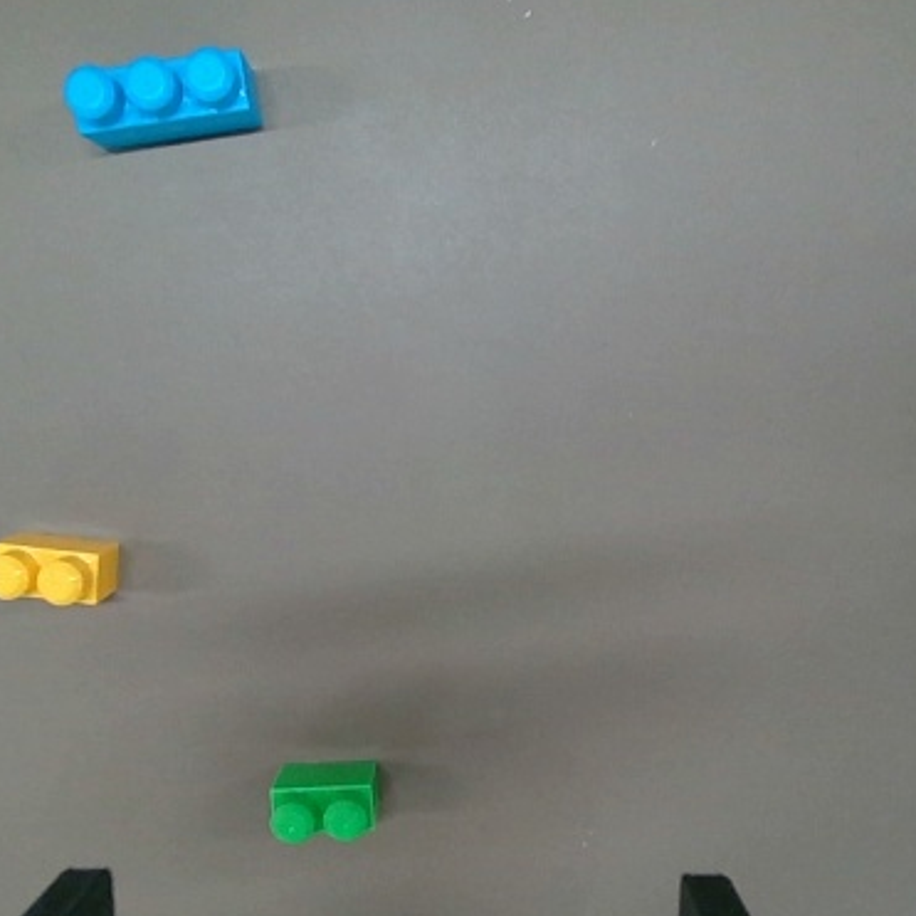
Tell the distance of the fingers tips to the yellow brick at <55, 569>. Use inches. Format: JSON
=> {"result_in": 17.5}
In this wrist-cam shot, is the green brick at <327, 801> on the left or the right side of the fingers? Format: JSON
=> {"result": "left"}
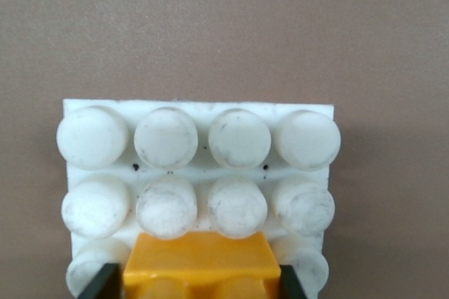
Tell the distance of the fingers tips to the yellow block. Use inches. Format: JSON
=> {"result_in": 1.2}
